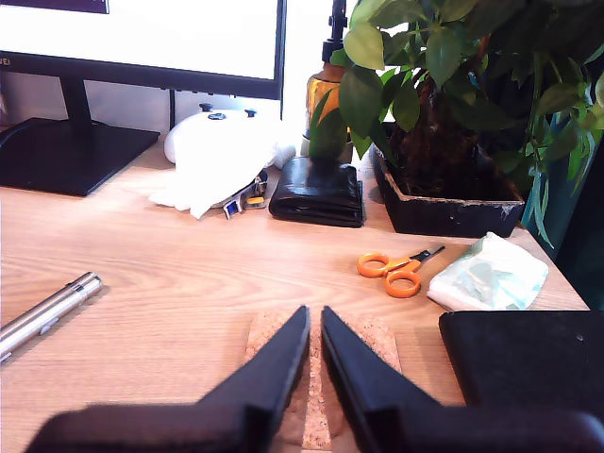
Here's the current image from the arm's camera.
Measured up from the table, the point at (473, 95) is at 13.3 cm.
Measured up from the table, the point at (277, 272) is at 0.0 cm.
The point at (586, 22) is 19.8 cm above the table.
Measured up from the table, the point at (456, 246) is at 0.0 cm.
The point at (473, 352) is 2.7 cm above the table.
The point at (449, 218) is 2.2 cm above the table.
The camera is 22.3 cm above the table.
